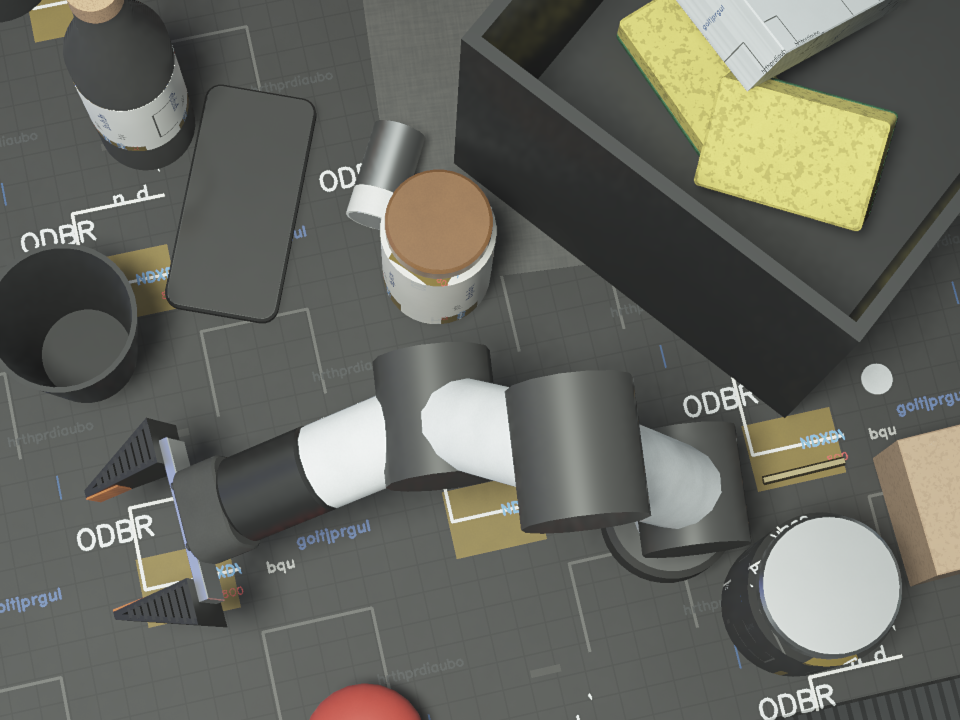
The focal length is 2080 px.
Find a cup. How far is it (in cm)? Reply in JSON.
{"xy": [68, 323], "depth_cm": 127.2}
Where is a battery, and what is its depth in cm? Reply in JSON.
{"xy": [384, 170], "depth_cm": 126.8}
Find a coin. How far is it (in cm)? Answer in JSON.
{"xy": [876, 379], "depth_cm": 128.2}
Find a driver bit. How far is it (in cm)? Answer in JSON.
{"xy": [803, 470], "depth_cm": 126.6}
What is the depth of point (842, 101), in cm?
124.8
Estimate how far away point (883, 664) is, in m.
1.25
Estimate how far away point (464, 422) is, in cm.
100.6
